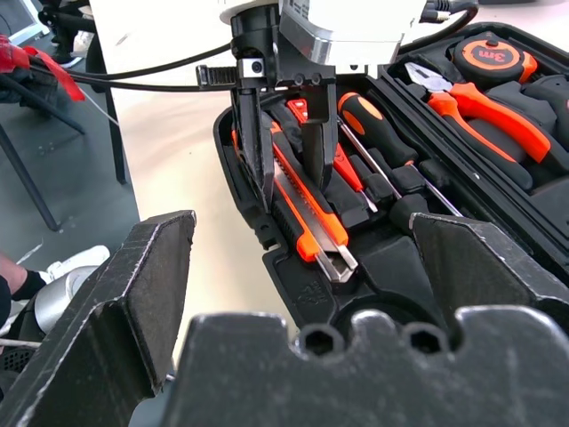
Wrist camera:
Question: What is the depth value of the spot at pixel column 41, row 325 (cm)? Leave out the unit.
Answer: 34.8

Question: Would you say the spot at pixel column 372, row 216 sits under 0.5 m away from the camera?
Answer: Yes

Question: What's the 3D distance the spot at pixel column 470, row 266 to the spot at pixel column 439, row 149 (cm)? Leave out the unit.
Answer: 18.8

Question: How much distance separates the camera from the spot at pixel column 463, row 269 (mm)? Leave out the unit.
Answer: 76

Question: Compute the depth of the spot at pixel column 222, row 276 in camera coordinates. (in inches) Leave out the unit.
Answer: 9.2

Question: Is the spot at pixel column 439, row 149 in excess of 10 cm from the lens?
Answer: Yes

